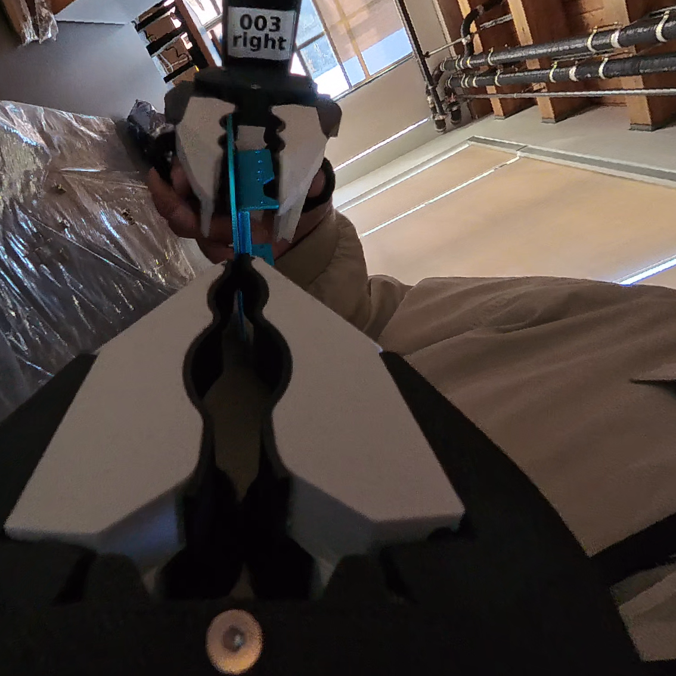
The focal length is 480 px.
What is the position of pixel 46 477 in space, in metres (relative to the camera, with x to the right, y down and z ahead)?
(-0.043, 0.021, 0.065)

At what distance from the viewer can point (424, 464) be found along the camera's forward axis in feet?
0.258

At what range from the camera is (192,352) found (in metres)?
0.092

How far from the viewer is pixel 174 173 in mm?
270

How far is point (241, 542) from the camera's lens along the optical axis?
25.8 cm

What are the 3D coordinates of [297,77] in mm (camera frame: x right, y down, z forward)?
(-27, -158, 279)

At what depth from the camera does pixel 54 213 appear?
0.215 m

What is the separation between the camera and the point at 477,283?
43.7cm

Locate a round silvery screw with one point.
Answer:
(233,641)

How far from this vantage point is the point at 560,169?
409.6cm

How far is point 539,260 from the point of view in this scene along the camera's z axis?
125.72 inches

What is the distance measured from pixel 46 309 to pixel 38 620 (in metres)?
0.164

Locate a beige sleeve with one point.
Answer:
(329, 262)
